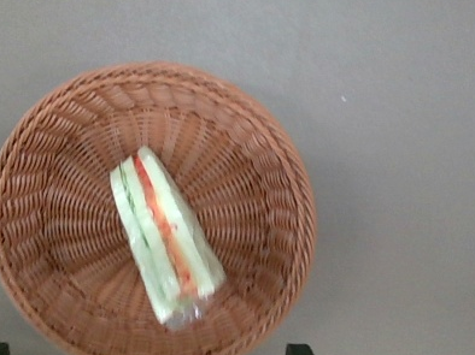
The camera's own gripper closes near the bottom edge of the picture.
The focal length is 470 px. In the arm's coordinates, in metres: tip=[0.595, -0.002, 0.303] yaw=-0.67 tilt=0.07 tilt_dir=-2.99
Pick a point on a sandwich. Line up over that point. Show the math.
Sandwich: pixel (163, 235)
Spot straight below the gripper: (183, 204)
Offset right in the image ≈ -0.015 m
Offset up in the image ≈ -0.021 m
Image right, in the arm's axes = (cos(yaw), sin(yaw)) = (cos(-0.67), sin(-0.67)) = (0.784, -0.621)
Image up, in the arm's axes = (-sin(yaw), cos(yaw)) = (0.621, 0.784)
Move = offset right × image right + offset up × image up = -0.015 × (0.784, -0.621) + (-0.021) × (0.621, 0.784) = (-0.025, -0.007) m
Target = tip + move = (0.595, -0.002) + (-0.025, -0.007) = (0.570, -0.009) m
Length of the move = √((-0.025)² + (-0.007)²) = 0.026 m
Lined up already (within 0.02 m)? 0.026 ≥ 0.02, so no
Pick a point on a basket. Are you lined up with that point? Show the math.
Basket: pixel (39, 267)
Spot straight below the gripper: (183, 204)
Offset right in the image ≈ -0.145 m
Offset up in the image ≈ -0.075 m
Image right, in the arm's axes = (cos(yaw), sin(yaw)) = (cos(-0.67), sin(-0.67)) = (0.784, -0.621)
Image up, in the arm's axes = (-sin(yaw), cos(yaw)) = (0.621, 0.784)
Move = offset right × image right + offset up × image up = -0.145 × (0.784, -0.621) + (-0.075) × (0.621, 0.784) = (-0.160, 0.031) m
Target = tip + move = (0.595, -0.002) + (-0.160, 0.031) = (0.435, 0.029) m
Length of the move = √((-0.160)² + 0.031²) = 0.163 m
Lined up (within 0.02 m)? 0.163 ≥ 0.02, so no
